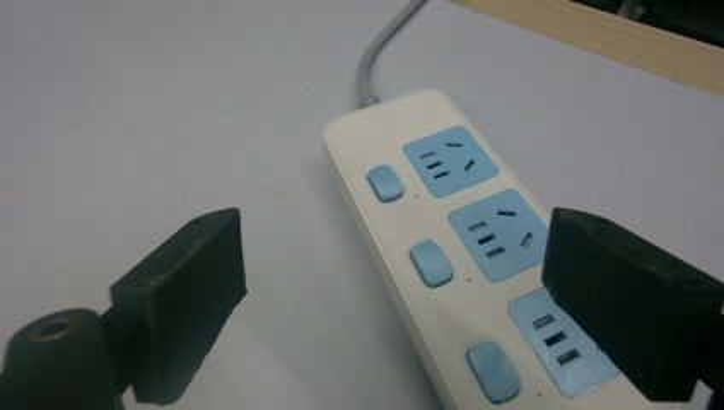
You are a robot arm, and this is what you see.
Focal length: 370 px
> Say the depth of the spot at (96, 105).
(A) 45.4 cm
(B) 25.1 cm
B
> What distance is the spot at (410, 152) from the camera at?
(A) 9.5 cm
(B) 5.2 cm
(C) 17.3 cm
C
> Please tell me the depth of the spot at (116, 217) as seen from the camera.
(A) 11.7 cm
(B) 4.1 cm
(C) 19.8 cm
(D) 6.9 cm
C
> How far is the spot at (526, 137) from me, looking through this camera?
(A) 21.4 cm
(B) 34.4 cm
A
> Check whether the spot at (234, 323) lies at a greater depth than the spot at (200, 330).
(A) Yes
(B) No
A
